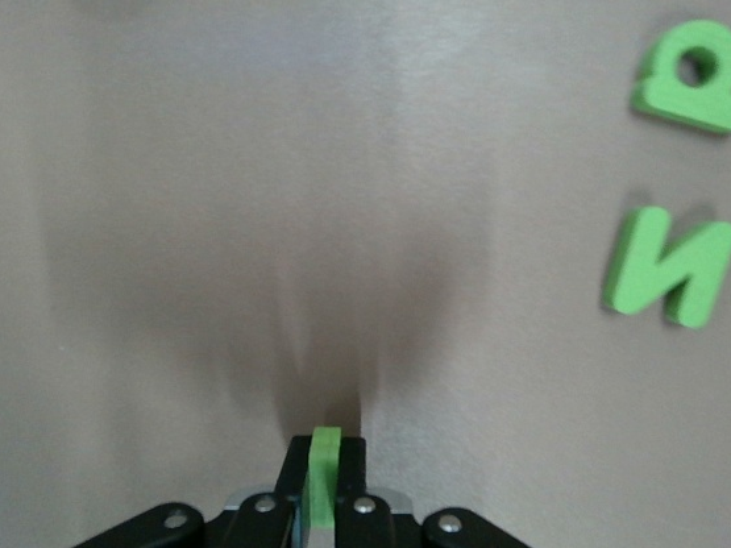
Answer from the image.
[request] In this image, is the green letter @ column 325, row 476 over 3.5 inches away from the camera? Write 1 for yes and 0 for no.
[reply] 1
[request] At what distance from the camera does pixel column 315, row 464 appear?
[reply] 5.5 inches
[request] What depth would a depth sensor at the camera report for pixel column 473, row 310?
[reply] 6.2 inches
[request] distance camera pixel column 540, row 362
[reply] 6.3 inches
[request] In this picture, how far from the camera is pixel column 605, row 369?
[reply] 6.4 inches
[request] Could you estimate how far pixel column 125, row 328 is from the camera?
[reply] 6.0 inches
